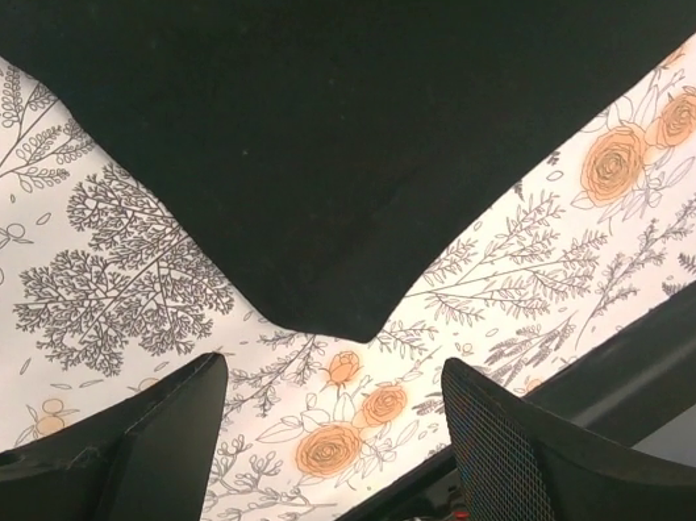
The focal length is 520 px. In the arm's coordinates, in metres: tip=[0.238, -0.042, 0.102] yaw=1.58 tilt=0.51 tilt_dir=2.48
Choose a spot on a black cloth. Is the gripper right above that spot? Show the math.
Black cloth: at (325, 130)
Spot straight below the gripper: (265, 258)
Offset right in the picture ≈ 0.027 m
Offset up in the picture ≈ 0.052 m
Picture right, in the arm's axes = (cos(yaw), sin(yaw)) = (cos(1.58), sin(1.58)) = (-0.009, 1.000)
Picture up, in the arm's axes = (-sin(yaw), cos(yaw)) = (-1.000, -0.009)
Move = offset right × picture right + offset up × picture up = 0.027 × (-0.009, 1.000) + 0.052 × (-1.000, -0.009) = (-0.052, 0.027) m
Goal = tip + move = (0.238, -0.042) + (-0.052, 0.027) = (0.186, -0.015) m
Length of the move = √((-0.052)² + 0.027²) = 0.059 m
Lined up (within 0.02 m)? 0.059 ≥ 0.02, so no
